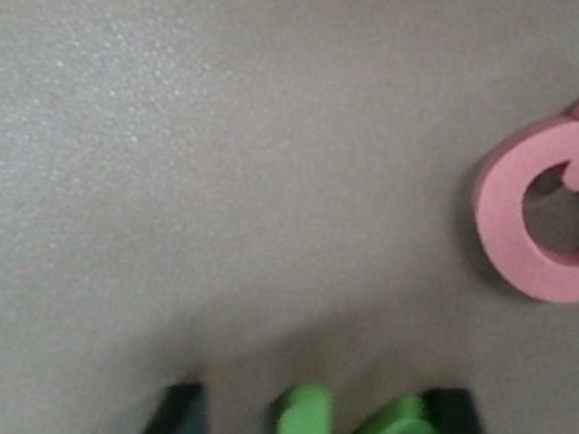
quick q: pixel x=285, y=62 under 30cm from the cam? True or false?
True

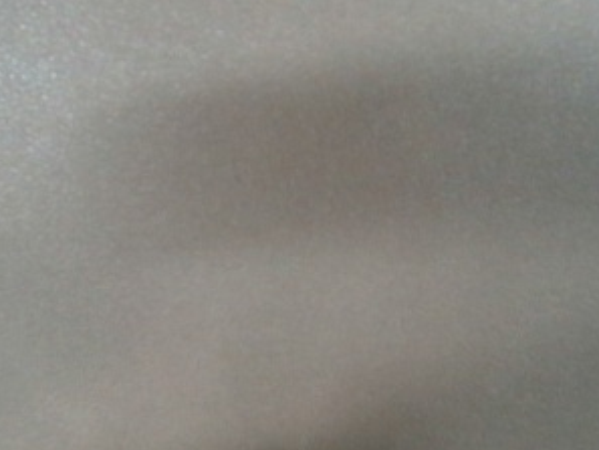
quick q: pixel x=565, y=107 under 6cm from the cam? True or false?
False

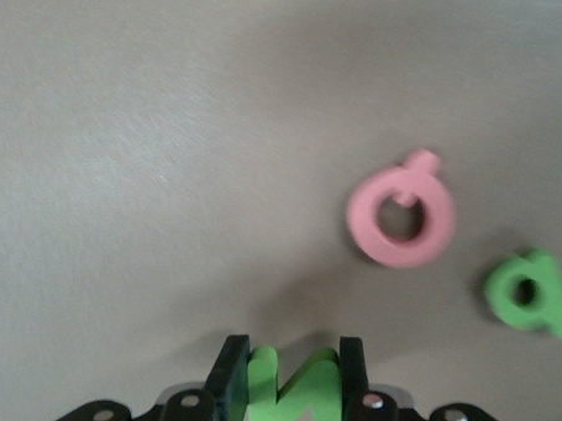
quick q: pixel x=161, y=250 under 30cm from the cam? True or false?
True

